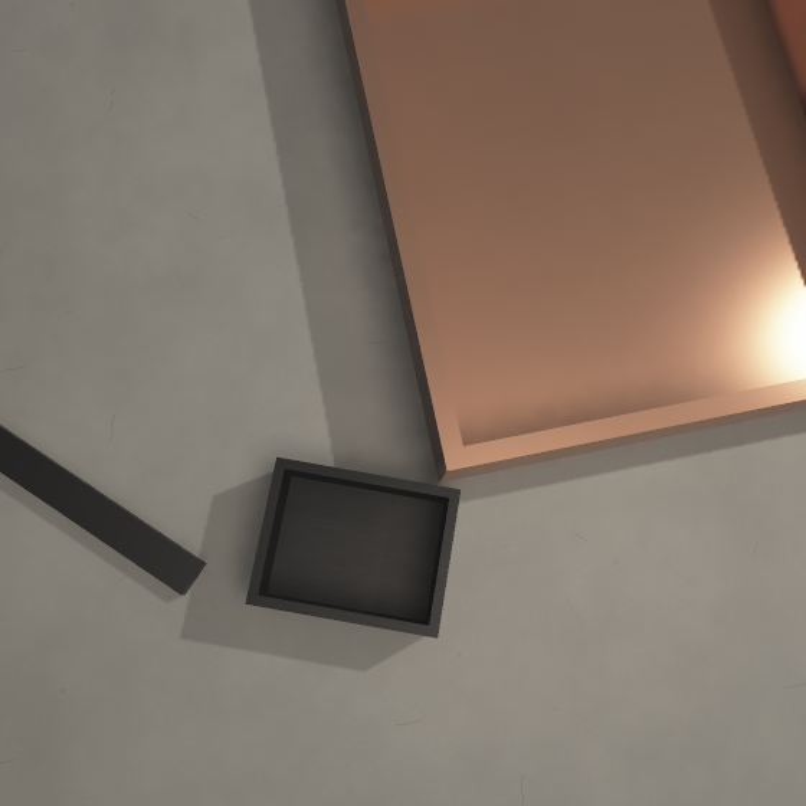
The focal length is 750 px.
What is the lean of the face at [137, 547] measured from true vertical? 90°
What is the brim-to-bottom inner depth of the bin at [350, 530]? 2.3 centimeters
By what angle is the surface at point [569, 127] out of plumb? 90°
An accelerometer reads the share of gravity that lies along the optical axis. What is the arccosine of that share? 13°
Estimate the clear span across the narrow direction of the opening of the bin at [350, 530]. 4.6 centimeters
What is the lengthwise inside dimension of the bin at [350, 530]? 6.2 centimeters
